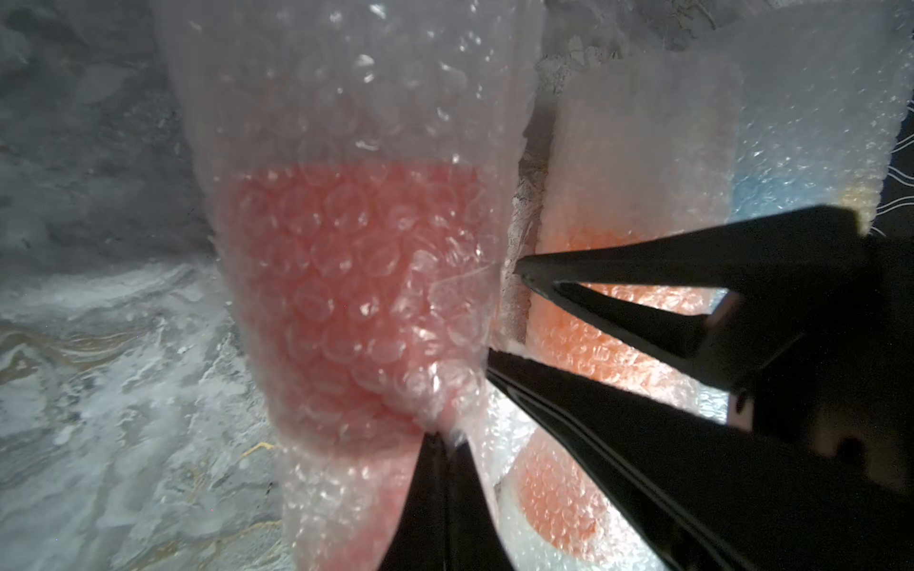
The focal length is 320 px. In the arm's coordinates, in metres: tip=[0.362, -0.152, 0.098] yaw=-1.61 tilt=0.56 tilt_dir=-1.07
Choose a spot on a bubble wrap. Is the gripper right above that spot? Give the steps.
Bubble wrap: at (823, 58)
Going straight down, the gripper lands at: (374, 344)
Gap right in the picture ≈ 0.236 m
Gap up in the picture ≈ 0.141 m
Picture right, in the arm's axes = (cos(yaw), sin(yaw)) = (cos(-1.61), sin(-1.61)) = (-0.039, -0.999)
Picture up, in the arm's axes = (-sin(yaw), cos(yaw)) = (0.999, -0.039)
Move = gap right · picture right + gap up · picture up = 0.236 · (-0.039, -0.999) + 0.141 · (0.999, -0.039) = (0.132, -0.241) m
Target = tip + move = (0.362, -0.152) + (0.132, -0.241) = (0.494, -0.393) m
Length of the move = √(0.132² + (-0.241)²) = 0.275 m
Lined up (within 0.02 m)? 0.275 ≥ 0.02, so no
